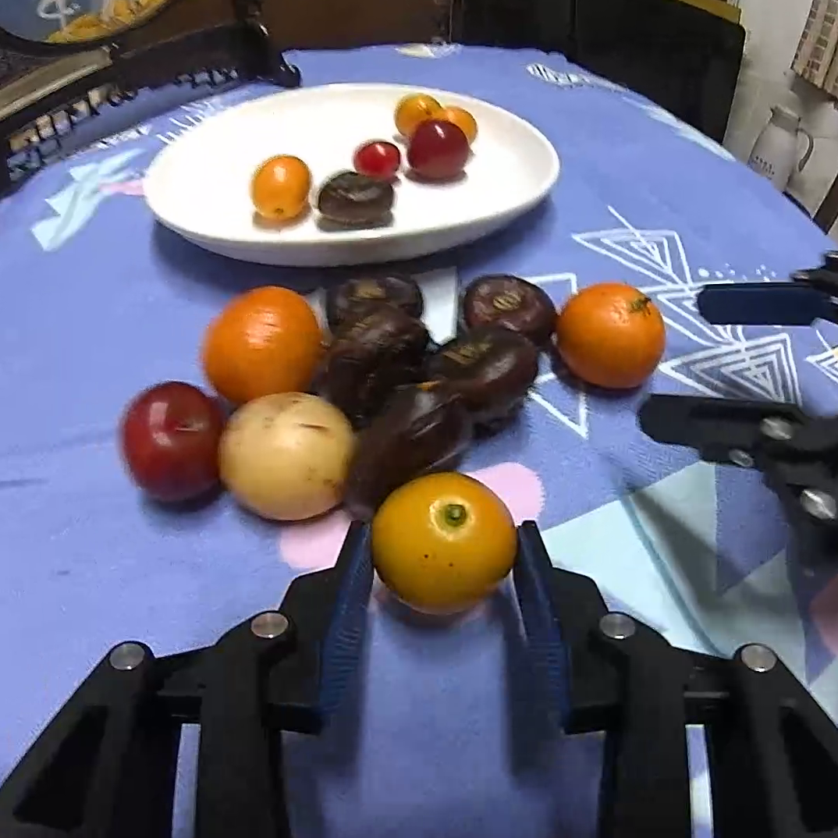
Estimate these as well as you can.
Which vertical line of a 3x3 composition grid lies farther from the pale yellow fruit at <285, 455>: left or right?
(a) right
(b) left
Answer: (a)
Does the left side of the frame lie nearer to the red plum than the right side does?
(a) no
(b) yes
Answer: (b)
